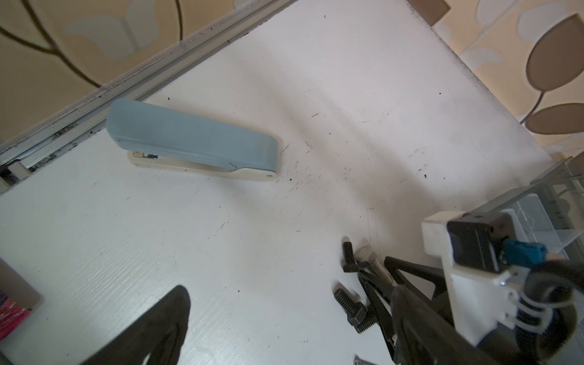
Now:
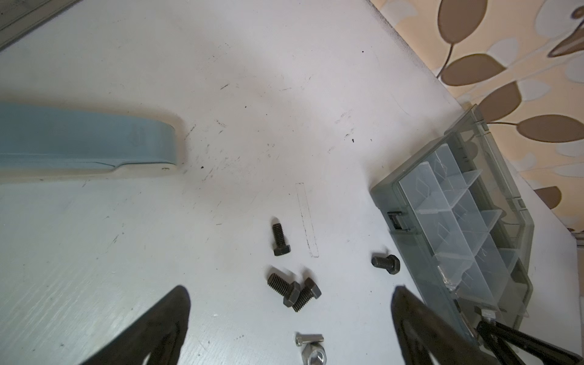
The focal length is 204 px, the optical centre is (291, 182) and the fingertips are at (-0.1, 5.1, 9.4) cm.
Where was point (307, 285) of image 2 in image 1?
[372, 309]
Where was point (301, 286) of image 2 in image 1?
[366, 308]
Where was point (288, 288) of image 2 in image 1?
[354, 307]
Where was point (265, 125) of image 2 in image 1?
[345, 151]
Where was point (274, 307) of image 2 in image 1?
[337, 322]
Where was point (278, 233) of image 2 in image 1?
[348, 251]
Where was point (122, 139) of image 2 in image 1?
[250, 148]
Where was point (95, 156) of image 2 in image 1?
[229, 158]
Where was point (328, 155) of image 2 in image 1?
[400, 186]
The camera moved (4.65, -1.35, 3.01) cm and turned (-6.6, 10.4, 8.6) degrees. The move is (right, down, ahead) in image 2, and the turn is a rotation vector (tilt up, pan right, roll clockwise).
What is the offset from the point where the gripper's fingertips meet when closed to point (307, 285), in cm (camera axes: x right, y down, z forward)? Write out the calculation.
Match in image 1: (372, 309)
Lens distortion: small
Corrected for the turn = (372, 309) rotated by (6.6, -10.4, -8.6) degrees = (343, 263)
Disparity in x = 343 - 307 = 36 px
Pixels from centre = 343 - 291 = 52 px
Depth = (focal length · move right - pixels from centre · move ahead) / disparity = (204 · 4.65 - 52 · 3.01) / 36 = (948.6 - 156.52) / 36 = 792.08 / 36 = 22.0 cm
Right of the camera ≈ 1.7 cm
Down from the camera ≈ 10.4 cm
Offset = (right, down, depth) - fingertips = (1.7, 10.4, 22.0) - (-0.1, 5.1, 9.4) = (1.8, 5.3, 12.6) cm
Between the fingers? no
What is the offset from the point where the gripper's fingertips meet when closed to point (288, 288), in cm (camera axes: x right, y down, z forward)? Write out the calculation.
Match in image 1: (354, 307)
Lens distortion: small
Corrected for the turn = (354, 307) rotated by (6.6, -10.4, -8.6) degrees = (327, 265)
Disparity in x = 327 - 288 = 39 px
Pixels from centre = 327 - 291 = 36 px
Depth = (focal length · move right - pixels from centre · move ahead) / disparity = (204 · 4.65 - 36 · 3.01) / 39 = (948.6 - 108.36) / 39 = 840.24 / 39 = 21.5 cm
Right of the camera ≈ -0.3 cm
Down from the camera ≈ 10.5 cm
Offset = (right, down, depth) - fingertips = (-0.3, 10.5, 21.5) - (-0.1, 5.1, 9.4) = (-0.2, 5.4, 12.1) cm
Between the fingers? no
